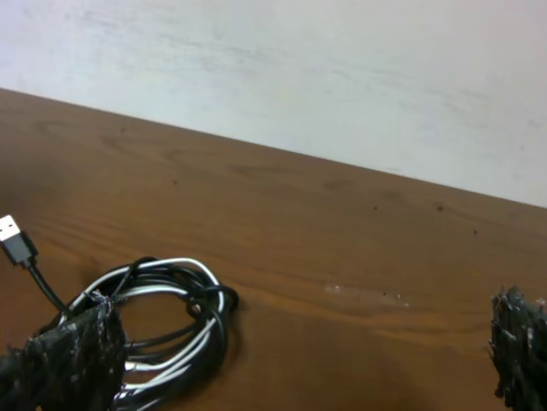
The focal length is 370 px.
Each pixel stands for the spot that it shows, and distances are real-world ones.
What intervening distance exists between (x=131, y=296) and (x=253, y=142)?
0.371 m

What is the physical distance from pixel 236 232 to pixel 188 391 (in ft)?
0.626

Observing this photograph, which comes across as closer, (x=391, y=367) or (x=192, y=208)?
(x=391, y=367)

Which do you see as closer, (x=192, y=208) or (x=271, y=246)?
(x=271, y=246)

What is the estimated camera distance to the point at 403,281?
38.0 centimetres

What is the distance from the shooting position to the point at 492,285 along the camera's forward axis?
1.267 feet

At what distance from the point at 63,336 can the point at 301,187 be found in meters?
0.458

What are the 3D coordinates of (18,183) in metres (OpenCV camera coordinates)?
(-0.303, -0.027, 0.462)

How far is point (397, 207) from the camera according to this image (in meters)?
0.513

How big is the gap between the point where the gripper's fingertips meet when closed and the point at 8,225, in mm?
245

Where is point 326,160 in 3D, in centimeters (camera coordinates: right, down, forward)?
(9.1, -7.7, 62.3)

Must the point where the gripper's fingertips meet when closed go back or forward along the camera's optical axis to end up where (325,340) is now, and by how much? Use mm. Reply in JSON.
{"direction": "forward", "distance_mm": 212}

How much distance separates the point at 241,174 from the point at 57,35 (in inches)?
15.09

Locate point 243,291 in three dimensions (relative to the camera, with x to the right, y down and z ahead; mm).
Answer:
(-27, 79, 346)

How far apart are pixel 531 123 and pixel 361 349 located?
463 mm

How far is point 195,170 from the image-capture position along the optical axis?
0.538 meters

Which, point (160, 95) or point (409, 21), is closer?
point (409, 21)

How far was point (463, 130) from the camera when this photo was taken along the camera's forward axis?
55.6cm

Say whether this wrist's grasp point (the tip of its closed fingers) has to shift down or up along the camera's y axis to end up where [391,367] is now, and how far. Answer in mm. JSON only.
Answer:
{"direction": "down", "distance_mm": 95}

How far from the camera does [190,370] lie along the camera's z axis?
0.251 metres

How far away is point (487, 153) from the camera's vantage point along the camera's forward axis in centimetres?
56.4

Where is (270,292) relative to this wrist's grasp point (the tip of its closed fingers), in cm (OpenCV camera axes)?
(-0.9, 4.7, 25.3)

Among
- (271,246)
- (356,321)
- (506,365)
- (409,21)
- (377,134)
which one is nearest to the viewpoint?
(506,365)

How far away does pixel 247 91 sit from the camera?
1.957 ft

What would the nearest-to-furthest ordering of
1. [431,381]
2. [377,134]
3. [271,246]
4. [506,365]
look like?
[506,365] → [431,381] → [271,246] → [377,134]

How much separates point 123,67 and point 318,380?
56.7cm

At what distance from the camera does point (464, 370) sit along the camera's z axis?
0.292 m
